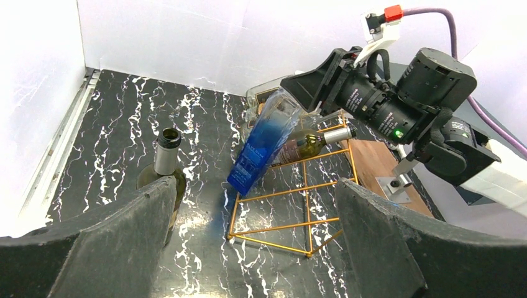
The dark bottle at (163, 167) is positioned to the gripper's left.
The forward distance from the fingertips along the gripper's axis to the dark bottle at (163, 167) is 134 millimetres.
